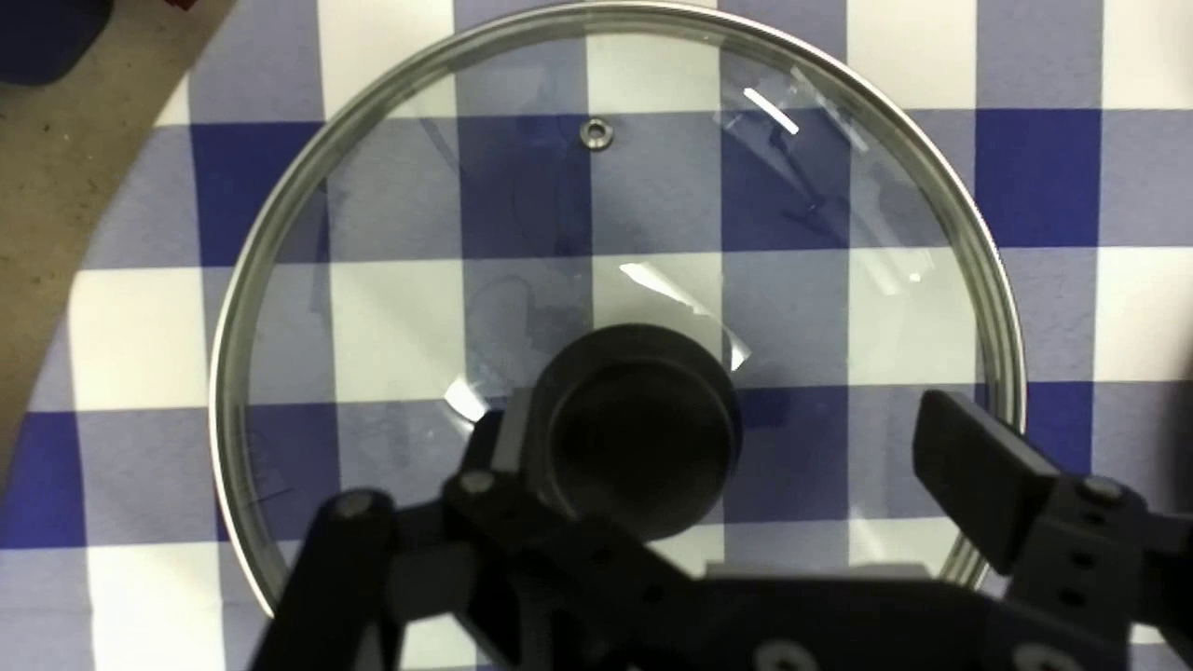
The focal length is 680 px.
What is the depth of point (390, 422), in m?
0.221
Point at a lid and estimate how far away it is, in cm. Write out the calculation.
Location: (619, 164)
Endpoints: (222, 314), (1007, 286)
Apparent size = sqrt((1007 - 222)^2 + (314 - 286)^2) = 785 px
Actual size: about 24.0 cm
Distance from the camera = focal length * actual size / apparent size = 680 * 24.0 / 785 = 20.8 cm
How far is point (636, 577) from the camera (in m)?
0.088
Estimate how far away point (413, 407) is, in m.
0.221
